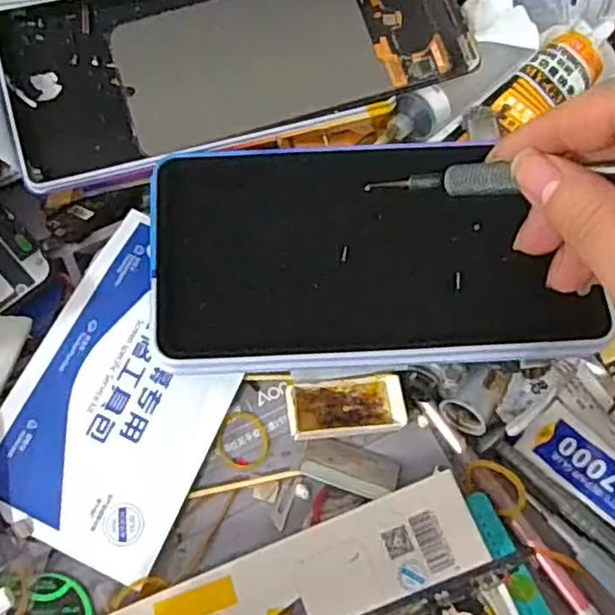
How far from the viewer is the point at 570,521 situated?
0.894ft

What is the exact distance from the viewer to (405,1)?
30.5 cm

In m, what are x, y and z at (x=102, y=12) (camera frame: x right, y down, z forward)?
(-0.102, -0.145, 0.291)

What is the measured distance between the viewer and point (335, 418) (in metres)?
0.272

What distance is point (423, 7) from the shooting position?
30.7cm

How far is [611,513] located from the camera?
0.271 metres

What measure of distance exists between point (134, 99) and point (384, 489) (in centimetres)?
20.5

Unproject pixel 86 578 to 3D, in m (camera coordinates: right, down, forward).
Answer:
(-0.089, 0.105, 0.246)

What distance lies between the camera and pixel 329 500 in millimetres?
265

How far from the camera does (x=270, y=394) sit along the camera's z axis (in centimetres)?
28.2

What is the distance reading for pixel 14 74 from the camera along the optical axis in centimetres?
27.4

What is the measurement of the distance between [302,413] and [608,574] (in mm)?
132

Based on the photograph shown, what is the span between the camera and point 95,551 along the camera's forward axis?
241 mm

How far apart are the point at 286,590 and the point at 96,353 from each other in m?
0.119

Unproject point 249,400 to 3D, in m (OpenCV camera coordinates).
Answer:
(-0.028, 0.040, 0.280)
